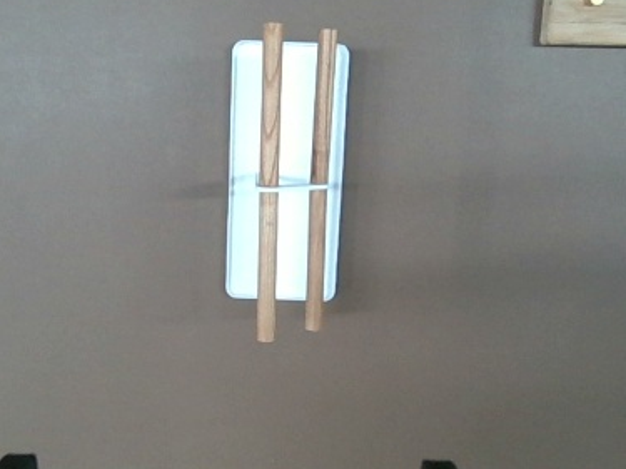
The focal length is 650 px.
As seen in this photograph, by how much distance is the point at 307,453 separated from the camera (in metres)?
0.670

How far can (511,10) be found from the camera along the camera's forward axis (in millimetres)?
607

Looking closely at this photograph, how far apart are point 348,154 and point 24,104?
0.307 meters

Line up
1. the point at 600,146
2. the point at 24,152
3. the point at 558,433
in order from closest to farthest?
1. the point at 24,152
2. the point at 600,146
3. the point at 558,433

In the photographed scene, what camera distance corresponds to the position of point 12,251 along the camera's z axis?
0.611m

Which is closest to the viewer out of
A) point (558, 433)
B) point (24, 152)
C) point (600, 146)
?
point (24, 152)

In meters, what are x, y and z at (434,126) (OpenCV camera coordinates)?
(0.114, -0.102, 0.620)

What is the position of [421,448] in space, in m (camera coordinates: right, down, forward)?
(0.113, 0.224, 0.678)

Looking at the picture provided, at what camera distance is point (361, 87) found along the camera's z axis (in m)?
0.609

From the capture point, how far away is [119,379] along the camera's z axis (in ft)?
2.106

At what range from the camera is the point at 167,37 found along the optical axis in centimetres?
58.8

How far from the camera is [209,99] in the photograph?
0.601m

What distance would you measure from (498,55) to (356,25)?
5.30 inches

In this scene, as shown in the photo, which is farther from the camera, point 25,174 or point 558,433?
point 558,433

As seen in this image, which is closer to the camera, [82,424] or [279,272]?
[279,272]

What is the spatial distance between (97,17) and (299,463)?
48.2 centimetres

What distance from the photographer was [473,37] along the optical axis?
1.996ft

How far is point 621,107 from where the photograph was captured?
24.80 inches

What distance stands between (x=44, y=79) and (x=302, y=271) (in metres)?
0.298

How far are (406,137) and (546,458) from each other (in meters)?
0.370

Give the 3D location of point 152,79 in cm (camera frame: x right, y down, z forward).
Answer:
(-14.9, -14.3, 59.4)

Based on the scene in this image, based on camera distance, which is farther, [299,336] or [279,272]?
[299,336]

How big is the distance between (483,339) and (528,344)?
47mm
